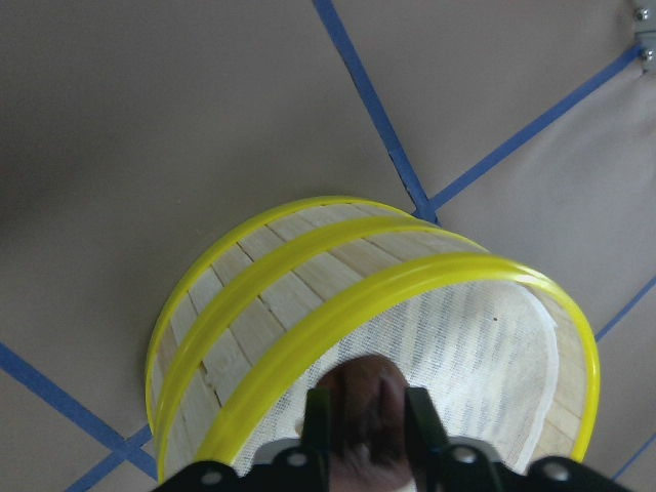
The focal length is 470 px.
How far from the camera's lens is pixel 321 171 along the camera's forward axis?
10.92 inches

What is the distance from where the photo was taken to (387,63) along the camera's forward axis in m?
0.27

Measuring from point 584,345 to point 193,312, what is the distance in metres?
0.19

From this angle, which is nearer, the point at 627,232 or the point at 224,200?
the point at 224,200

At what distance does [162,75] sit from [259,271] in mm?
106

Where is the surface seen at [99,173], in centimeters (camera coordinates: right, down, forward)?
(-11.2, -3.5, 22.9)

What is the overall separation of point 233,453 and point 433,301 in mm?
114

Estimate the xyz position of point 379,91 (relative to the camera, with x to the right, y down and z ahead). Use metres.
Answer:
(0.028, -0.090, 0.278)

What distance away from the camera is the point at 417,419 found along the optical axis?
137 millimetres

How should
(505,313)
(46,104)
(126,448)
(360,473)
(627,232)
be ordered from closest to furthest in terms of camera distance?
1. (360,473)
2. (46,104)
3. (505,313)
4. (126,448)
5. (627,232)

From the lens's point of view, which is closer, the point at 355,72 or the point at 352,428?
the point at 352,428

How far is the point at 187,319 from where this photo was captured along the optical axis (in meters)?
0.23

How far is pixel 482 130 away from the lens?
31.7cm

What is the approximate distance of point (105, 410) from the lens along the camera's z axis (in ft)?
0.87

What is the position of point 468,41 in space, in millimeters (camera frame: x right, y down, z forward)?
(84, -126, 292)

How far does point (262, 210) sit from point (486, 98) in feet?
0.54

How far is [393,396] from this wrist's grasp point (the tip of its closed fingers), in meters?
0.01

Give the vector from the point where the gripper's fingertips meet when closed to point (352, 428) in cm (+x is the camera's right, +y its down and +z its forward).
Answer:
(-0.5, 0.5, 0.3)

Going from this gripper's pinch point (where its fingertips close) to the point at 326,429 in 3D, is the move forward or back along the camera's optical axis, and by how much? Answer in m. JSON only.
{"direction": "back", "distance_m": 0.032}

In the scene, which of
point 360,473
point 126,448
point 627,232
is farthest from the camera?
point 627,232

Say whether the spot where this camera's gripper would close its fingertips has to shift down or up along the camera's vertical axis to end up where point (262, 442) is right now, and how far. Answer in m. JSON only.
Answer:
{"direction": "down", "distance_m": 0.027}

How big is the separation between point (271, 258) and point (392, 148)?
11.9cm

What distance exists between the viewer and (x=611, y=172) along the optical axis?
38.5cm

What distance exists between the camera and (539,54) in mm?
318

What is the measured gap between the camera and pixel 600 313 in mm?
440

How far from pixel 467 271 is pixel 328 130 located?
12.8 cm

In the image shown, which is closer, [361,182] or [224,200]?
[224,200]
